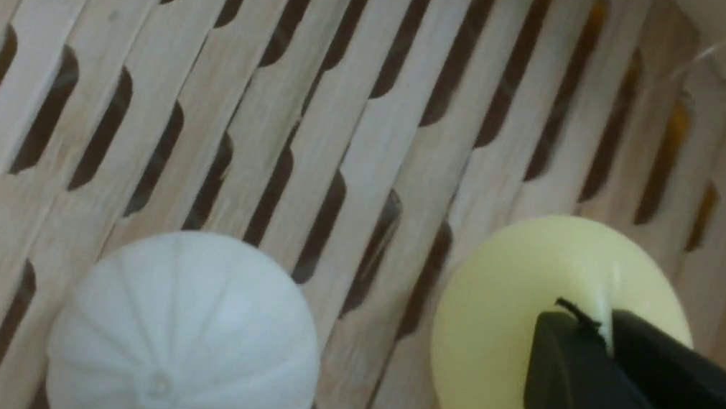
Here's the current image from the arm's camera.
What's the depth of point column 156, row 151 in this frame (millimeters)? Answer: about 157 mm
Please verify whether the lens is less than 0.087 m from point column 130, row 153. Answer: no
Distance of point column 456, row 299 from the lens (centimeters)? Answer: about 13.6 cm
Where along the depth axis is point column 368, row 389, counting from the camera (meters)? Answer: about 0.153 m
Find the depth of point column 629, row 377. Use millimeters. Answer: about 101 mm
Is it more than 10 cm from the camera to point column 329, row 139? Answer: yes
